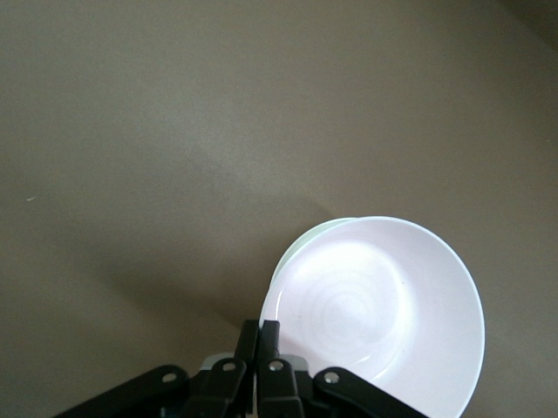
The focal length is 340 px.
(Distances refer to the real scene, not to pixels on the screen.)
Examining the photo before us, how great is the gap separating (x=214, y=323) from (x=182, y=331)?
2.5 centimetres

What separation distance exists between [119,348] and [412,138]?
0.29m

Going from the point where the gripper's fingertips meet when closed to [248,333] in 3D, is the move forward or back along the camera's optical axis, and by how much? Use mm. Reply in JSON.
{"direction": "back", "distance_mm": 19}

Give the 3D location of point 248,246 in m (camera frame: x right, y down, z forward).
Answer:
(-0.026, 0.027, 0.265)

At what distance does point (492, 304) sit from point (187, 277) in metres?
0.27

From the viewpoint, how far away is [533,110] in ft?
1.02

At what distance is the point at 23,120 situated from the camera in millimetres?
236

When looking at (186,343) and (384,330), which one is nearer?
(384,330)

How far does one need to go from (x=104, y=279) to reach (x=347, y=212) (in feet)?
0.63

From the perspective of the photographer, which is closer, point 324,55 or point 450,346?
point 450,346

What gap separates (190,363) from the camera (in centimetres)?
25.7

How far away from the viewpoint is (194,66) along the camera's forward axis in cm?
25.7

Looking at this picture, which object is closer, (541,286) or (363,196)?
(363,196)

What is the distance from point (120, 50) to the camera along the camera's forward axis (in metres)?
0.25

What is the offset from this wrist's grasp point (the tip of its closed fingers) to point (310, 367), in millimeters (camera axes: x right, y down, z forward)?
(28, 30, 37)

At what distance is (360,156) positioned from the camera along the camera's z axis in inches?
11.08

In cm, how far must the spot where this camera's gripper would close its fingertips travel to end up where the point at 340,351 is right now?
6.5

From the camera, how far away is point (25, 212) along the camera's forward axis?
236 millimetres

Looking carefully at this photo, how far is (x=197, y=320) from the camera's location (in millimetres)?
258

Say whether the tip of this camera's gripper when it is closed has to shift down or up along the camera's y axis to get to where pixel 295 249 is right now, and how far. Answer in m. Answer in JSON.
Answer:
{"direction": "up", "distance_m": 0.041}

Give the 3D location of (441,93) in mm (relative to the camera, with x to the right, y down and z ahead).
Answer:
(141, -105, 295)

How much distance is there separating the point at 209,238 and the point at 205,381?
0.520 feet

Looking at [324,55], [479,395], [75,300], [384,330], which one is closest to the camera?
[384,330]

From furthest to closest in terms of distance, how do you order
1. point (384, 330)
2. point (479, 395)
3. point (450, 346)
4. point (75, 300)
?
point (479, 395), point (75, 300), point (384, 330), point (450, 346)

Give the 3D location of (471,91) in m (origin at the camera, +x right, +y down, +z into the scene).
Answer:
(0.170, -0.109, 0.300)

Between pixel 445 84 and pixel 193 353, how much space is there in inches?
12.16

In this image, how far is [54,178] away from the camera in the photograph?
0.24 metres
